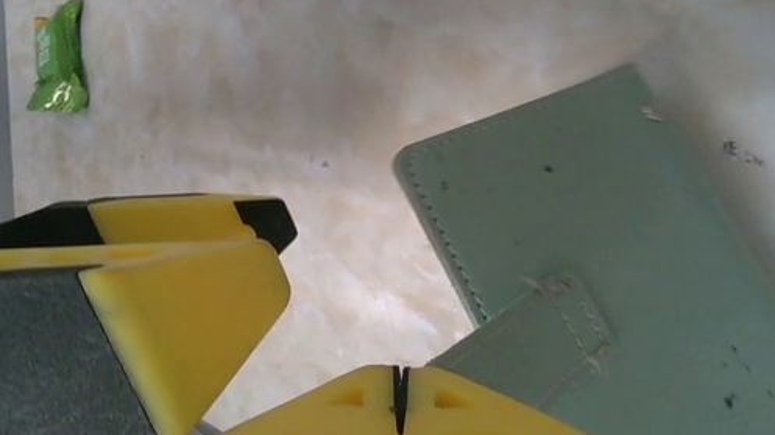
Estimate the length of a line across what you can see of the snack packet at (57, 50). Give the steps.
True size ≈ 7.7 cm
Edge pixels: (57, 11), (57, 111)
Size in pixels = 111 - 11 = 100 px
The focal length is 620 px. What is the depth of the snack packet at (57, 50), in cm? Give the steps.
Depth = focal length × true size / size in pixels = 620 × 7.7 / 100 = 47.7 cm
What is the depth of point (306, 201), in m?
0.310
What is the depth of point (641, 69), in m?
0.198
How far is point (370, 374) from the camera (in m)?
0.085
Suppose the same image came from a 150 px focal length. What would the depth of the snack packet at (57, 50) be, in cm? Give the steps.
Depth = focal length × true size / size in pixels = 150 × 7.7 / 100 = 11.6 cm
